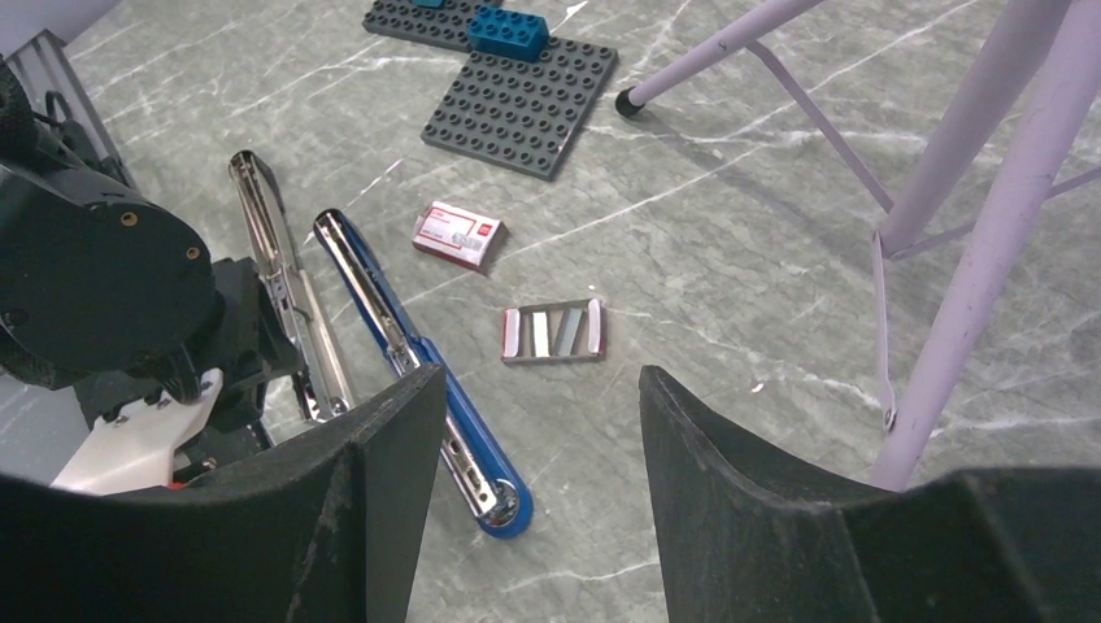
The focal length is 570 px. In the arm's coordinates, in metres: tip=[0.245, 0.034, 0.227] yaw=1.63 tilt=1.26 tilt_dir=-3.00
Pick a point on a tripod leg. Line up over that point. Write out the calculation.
Tripod leg: at (1067, 85)
Spot straight below the gripper: (635, 467)
Error right in the picture ≈ 0.140 m
Error up in the picture ≈ 0.071 m
Picture right, in the arm's axes = (cos(yaw), sin(yaw)) = (cos(1.63), sin(1.63)) = (-0.059, 0.998)
Picture up, in the arm's axes = (-sin(yaw), cos(yaw)) = (-0.998, -0.059)
Move = error right × picture right + error up × picture up = 0.140 × (-0.059, 0.998) + 0.071 × (-0.998, -0.059) = (-0.079, 0.136) m
Goal = tip + move = (0.245, 0.034) + (-0.079, 0.136) = (0.166, 0.170) m
Length of the move = √((-0.079)² + 0.136²) = 0.157 m
Lined up before the move (within 0.02 m)? 0.157 ≥ 0.02, so no
